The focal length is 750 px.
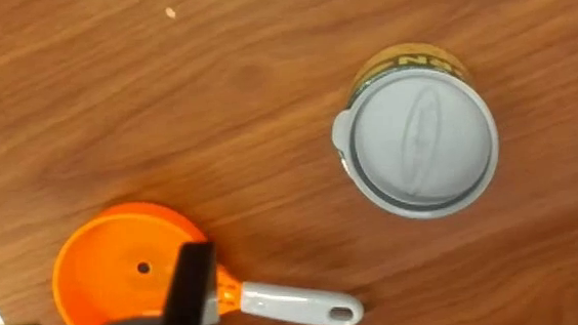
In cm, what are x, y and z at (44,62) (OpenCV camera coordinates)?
(-12.9, -5.3, 39.8)

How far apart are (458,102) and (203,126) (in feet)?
0.472

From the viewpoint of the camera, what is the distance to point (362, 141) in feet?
1.072

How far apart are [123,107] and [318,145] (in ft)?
0.345

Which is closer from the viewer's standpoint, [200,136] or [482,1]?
[482,1]

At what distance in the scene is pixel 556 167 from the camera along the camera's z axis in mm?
370

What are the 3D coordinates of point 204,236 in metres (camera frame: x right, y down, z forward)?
(-0.046, 0.040, 0.403)

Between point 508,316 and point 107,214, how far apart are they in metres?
0.220

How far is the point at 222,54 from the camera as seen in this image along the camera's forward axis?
38.1 centimetres

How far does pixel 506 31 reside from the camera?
35.4 cm

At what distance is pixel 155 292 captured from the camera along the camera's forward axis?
0.428 m

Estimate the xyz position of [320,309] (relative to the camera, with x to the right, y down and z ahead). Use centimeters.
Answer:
(1.6, 7.7, 39.0)

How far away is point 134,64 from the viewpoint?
1.280 feet

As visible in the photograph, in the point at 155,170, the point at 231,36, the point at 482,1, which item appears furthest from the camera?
the point at 155,170

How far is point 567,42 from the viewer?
351 mm

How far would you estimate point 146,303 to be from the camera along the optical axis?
0.430m

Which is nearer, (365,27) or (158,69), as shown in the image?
(365,27)

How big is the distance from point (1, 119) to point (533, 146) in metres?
0.281

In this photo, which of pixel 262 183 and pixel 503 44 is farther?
pixel 262 183

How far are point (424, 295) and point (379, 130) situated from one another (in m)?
0.123

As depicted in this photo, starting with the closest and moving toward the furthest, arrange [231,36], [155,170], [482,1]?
[482,1] → [231,36] → [155,170]

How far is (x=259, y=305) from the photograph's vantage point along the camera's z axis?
1.293 feet

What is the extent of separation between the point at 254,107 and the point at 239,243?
0.256ft
